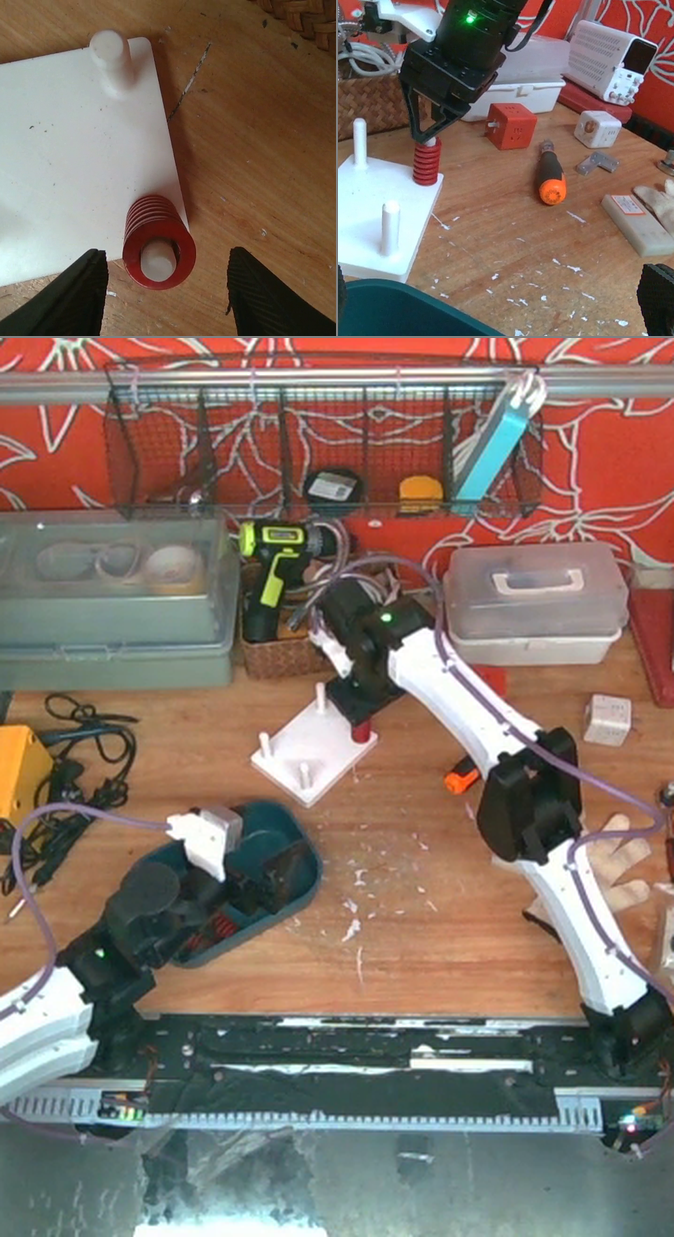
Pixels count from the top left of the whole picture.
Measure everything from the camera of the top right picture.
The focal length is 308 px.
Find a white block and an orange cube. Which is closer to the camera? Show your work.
White block: at (597, 127), depth: about 55.5 cm
Orange cube: at (512, 126), depth: about 48.4 cm
Comparison: 48.4 < 55.5
Answer: orange cube
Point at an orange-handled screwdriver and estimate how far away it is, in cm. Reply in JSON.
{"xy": [549, 180], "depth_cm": 38.9}
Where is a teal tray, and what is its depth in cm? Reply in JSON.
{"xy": [413, 317], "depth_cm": 19.7}
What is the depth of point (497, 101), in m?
0.571
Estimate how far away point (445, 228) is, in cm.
33.5
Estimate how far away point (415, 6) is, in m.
0.280
